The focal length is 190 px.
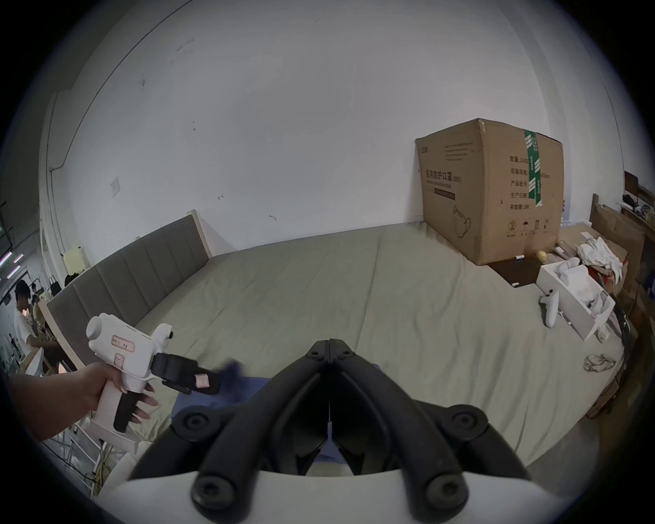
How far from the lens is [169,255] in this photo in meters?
0.90

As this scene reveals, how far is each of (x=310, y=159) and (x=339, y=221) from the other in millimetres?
403

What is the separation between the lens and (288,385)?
67mm

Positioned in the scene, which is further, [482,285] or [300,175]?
[300,175]

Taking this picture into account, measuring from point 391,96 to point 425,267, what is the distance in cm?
95.4

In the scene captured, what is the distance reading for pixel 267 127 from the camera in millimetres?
916

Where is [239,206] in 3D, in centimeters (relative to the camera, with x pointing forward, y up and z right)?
(114.5, 36.1, -57.0)

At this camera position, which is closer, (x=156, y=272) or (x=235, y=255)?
(x=156, y=272)

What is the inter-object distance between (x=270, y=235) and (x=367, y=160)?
761 millimetres

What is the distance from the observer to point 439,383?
0.878ft

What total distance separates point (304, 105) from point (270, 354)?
3.874ft

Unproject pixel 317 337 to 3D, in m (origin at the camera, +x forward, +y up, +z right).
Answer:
(0.441, -0.180, -0.025)

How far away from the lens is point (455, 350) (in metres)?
0.32

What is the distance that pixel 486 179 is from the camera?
0.43 metres

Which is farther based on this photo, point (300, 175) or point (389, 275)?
point (300, 175)

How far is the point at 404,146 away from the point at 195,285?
1.37m

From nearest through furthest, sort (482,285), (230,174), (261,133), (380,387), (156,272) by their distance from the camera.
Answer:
(380,387), (482,285), (156,272), (261,133), (230,174)

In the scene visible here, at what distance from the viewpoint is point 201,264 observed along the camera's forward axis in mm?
1176

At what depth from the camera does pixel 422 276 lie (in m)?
0.57

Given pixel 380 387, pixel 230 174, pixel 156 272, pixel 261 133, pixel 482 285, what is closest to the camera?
pixel 380 387

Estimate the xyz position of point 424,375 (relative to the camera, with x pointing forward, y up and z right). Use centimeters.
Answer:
(29.2, -21.1, 18.2)

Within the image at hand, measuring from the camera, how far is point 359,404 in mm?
62

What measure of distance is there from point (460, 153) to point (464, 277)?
44.5 centimetres
